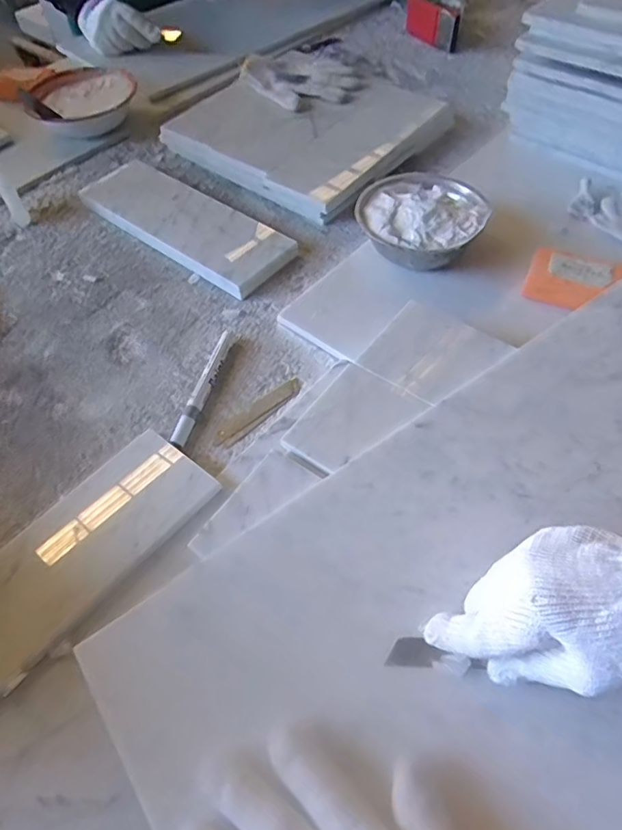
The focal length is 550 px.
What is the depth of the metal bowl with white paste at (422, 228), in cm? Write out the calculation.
Edge pixels: (353, 212), (491, 212)
True span parallel to the image plane ≈ 16.0 cm
Span in the image = 491 − 353 = 138 px
Distance from the camera = focal length × true span / span in the image = 550 × 16.0 / 138 = 63.8 cm
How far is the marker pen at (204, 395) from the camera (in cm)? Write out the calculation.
Edge pixels: (230, 331), (175, 447)
True span parallel to the image plane ≈ 13.0 cm
Span in the image = √((230 − 175)² + (447 − 331)²) = 128 px
Distance from the camera = focal length × true span / span in the image = 550 × 13.0 / 128 = 55.9 cm
